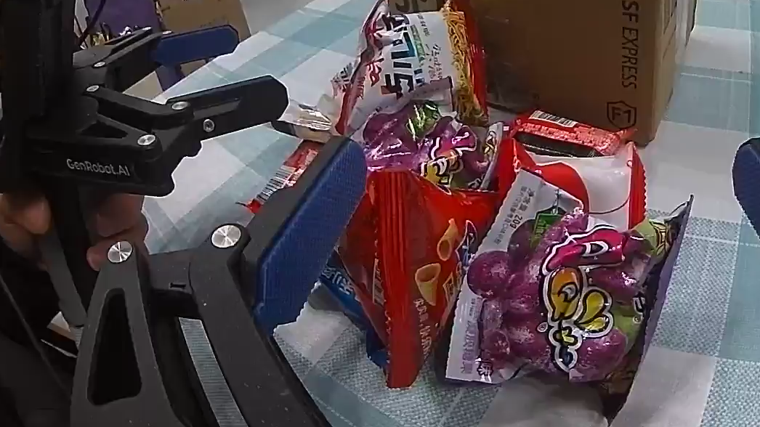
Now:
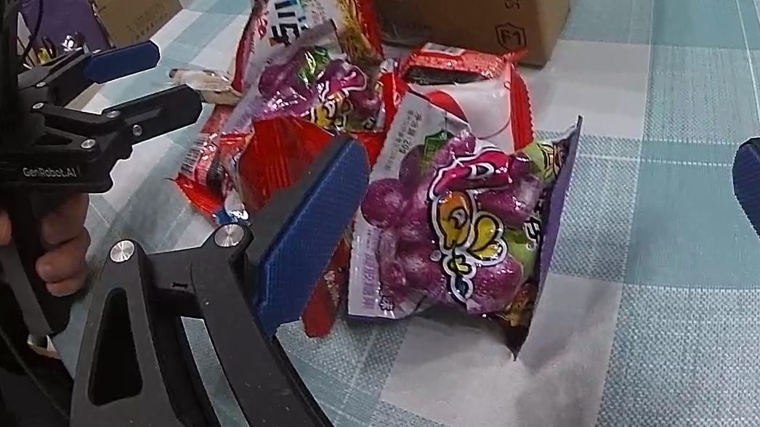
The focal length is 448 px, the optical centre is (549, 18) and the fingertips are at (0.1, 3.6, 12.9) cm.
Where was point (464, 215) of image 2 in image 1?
[574, 289]
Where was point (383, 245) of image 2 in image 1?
[488, 314]
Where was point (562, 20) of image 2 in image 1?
[665, 102]
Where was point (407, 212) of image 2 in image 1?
[516, 285]
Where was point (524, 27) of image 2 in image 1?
[636, 107]
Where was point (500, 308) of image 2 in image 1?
[601, 378]
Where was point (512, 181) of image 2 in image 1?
[625, 258]
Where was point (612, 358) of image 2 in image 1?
[702, 426]
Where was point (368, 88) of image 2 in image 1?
[477, 149]
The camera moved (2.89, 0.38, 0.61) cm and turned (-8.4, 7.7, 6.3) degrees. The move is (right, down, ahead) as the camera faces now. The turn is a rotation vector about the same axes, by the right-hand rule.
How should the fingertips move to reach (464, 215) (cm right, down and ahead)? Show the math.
In image 1: (574, 289)
Lens distortion: too large to triangulate
Depth by eye ~ 12.4 cm
Right of the camera ~ -2.6 cm
Down from the camera ~ 6.0 cm
From the fingertips = (right, down, depth) - fingertips = (-2.6, 6.0, 12.4) - (0.1, 3.6, 12.9) = (-2.7, 2.4, -0.5) cm
Would closing now pinch that exact spot? no
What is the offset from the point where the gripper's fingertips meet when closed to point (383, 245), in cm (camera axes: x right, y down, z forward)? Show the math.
In image 1: (488, 314)
Lens distortion: too large to triangulate
Depth by eye ~ 12.2 cm
Right of the camera ~ -5.3 cm
Down from the camera ~ 7.2 cm
From the fingertips = (right, down, depth) - fingertips = (-5.3, 7.2, 12.2) - (0.1, 3.6, 12.9) = (-5.4, 3.6, -0.7) cm
Would closing now pinch that exact spot? no
